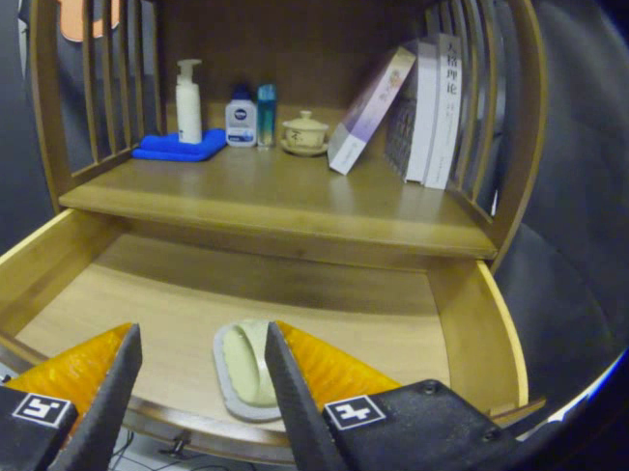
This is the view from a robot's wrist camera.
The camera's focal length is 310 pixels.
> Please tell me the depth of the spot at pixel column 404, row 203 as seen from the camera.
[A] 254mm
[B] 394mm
[B]
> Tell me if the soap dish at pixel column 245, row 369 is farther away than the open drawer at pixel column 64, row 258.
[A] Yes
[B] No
[B]
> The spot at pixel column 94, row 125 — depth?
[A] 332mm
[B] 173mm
[A]
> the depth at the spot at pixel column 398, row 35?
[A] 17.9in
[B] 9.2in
[A]
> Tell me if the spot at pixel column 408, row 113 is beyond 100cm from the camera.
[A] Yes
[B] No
[B]
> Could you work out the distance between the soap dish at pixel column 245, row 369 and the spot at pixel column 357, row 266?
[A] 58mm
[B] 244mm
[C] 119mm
[B]
